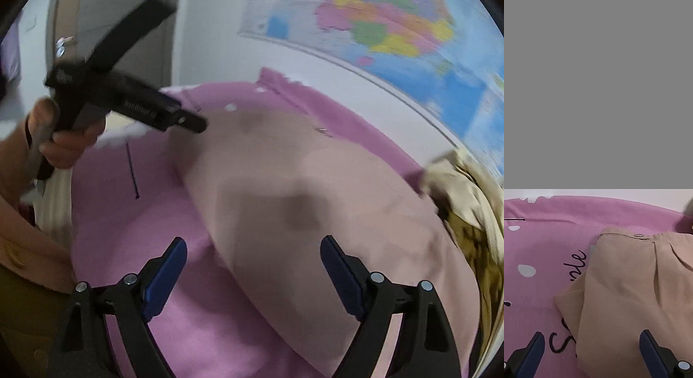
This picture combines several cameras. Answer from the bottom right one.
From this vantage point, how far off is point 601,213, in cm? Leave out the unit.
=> 38.7
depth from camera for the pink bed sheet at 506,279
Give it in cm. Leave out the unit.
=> 21.7
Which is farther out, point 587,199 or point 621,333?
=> point 587,199
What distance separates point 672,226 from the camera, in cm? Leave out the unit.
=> 40.3
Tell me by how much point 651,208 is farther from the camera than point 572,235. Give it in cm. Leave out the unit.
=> 6.5
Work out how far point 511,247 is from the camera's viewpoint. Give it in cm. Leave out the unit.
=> 26.9
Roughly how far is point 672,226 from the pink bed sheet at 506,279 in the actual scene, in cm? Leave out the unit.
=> 42.2
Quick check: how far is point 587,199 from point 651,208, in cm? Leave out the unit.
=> 16.9
